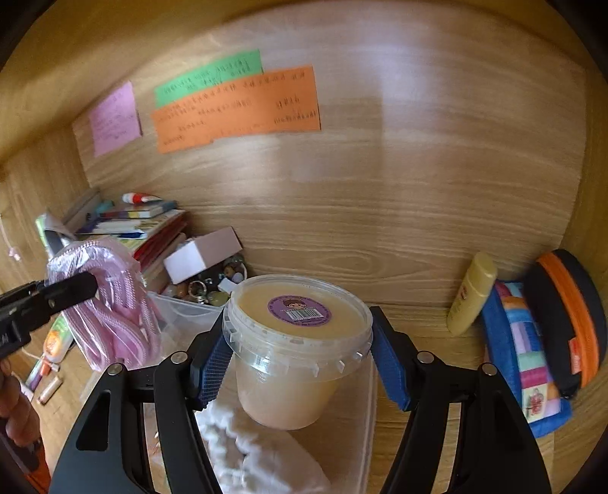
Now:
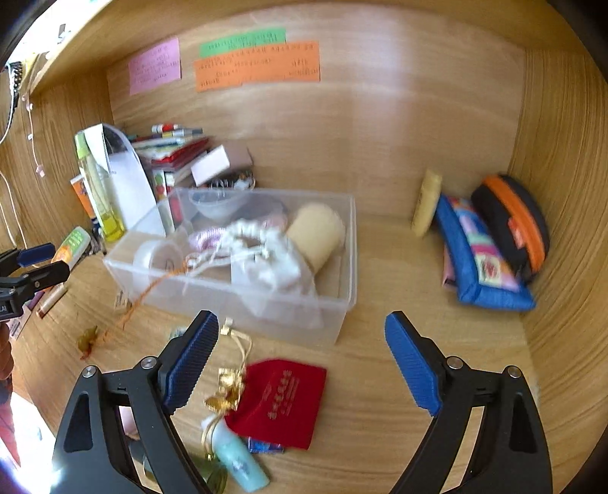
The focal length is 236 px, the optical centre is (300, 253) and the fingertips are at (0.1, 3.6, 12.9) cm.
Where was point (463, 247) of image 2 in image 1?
[512, 374]
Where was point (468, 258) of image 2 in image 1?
[515, 388]
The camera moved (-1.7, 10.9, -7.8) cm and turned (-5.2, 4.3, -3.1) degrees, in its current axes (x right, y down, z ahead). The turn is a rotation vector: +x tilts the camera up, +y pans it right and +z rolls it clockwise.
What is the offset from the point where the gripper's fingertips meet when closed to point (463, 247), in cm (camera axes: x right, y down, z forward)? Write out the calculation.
Same point in image 1: (512, 374)
Lens distortion: too large to triangulate
Estimated depth ≈ 22.1 cm
Right of the camera ≈ 18.5 cm
Down from the camera ≈ -0.6 cm
Offset = (right, down, depth) - fingertips = (18.5, -0.6, 22.1) - (0.1, 3.6, 12.9) = (18.4, -4.2, 9.2) cm
Between the fingers? no
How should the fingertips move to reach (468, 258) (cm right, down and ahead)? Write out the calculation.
Same point in image 1: (515, 388)
Lens distortion: too large to triangulate
Estimated depth ≈ 20.8 cm
Right of the camera ≈ 18.2 cm
Down from the camera ≈ 0.6 cm
Offset = (right, down, depth) - fingertips = (18.2, 0.6, 20.8) - (0.1, 3.6, 12.9) = (18.1, -3.0, 7.9) cm
Between the fingers? no
